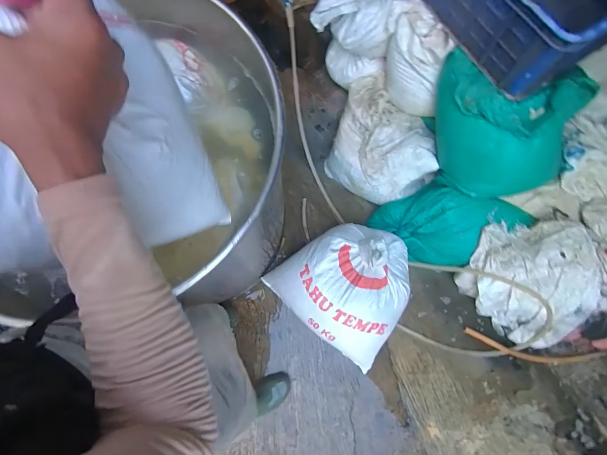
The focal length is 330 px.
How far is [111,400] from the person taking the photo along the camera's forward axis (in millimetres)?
240

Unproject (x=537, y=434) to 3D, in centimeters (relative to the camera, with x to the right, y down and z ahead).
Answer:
(89.7, 79.3, 126.7)

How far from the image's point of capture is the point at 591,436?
1250mm

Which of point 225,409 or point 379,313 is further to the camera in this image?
point 379,313

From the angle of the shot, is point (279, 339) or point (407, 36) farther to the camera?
point (279, 339)

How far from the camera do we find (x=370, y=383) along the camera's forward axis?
128.5 centimetres

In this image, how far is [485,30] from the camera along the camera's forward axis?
915 mm

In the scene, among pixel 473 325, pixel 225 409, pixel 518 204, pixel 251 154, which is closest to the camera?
pixel 225 409

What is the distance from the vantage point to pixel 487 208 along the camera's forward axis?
1202mm

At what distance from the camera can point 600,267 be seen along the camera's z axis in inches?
44.39

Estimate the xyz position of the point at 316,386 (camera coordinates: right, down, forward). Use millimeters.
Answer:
(48, 616, 1277)

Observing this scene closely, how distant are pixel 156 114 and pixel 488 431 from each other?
1554 millimetres

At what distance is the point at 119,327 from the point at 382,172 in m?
1.207

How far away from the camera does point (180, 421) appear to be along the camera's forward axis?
24.0cm

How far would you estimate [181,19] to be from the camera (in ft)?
2.822

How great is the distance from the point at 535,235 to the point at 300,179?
2.993 ft

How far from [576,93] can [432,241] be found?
613 mm

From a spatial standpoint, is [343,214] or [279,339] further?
[343,214]

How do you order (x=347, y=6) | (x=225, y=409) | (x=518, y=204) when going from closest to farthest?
(x=225, y=409)
(x=347, y=6)
(x=518, y=204)

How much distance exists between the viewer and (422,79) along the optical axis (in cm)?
116.0

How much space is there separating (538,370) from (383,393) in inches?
23.72

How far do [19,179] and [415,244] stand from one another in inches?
48.10

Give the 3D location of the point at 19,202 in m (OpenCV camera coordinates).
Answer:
(-0.249, -0.022, 0.290)
